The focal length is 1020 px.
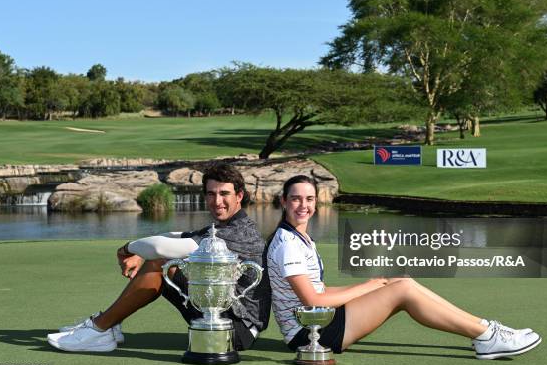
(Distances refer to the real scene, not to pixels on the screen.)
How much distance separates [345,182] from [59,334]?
41063 mm

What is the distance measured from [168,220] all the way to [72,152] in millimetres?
32169

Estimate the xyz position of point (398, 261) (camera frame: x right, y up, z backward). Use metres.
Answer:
(1.55, -0.98, -12.69)

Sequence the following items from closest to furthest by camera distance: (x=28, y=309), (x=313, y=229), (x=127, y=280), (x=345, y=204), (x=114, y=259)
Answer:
(x=28, y=309) → (x=127, y=280) → (x=114, y=259) → (x=313, y=229) → (x=345, y=204)

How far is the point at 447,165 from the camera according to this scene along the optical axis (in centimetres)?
5158

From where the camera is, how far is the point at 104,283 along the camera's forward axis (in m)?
11.9

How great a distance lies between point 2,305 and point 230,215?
146 inches

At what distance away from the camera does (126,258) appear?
692 centimetres

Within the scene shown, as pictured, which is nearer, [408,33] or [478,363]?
[478,363]

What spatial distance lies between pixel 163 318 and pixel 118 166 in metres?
51.7

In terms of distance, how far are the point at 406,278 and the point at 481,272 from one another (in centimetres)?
619

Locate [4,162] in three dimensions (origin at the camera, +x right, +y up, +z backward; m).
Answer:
(-15.97, 1.21, -60.84)

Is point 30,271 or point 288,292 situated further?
point 30,271

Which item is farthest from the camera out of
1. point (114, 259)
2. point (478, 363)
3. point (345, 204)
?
point (345, 204)

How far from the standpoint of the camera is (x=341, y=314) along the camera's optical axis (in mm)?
6834

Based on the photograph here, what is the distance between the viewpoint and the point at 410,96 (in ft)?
221

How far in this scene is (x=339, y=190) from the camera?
45.9 m

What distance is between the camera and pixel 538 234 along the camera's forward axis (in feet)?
56.2

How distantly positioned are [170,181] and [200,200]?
114 inches

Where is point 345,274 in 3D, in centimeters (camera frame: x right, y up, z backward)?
(90, -116, -1289)

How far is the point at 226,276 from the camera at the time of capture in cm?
626

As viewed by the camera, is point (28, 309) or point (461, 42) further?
point (461, 42)

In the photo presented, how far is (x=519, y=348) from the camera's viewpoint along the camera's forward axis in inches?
262
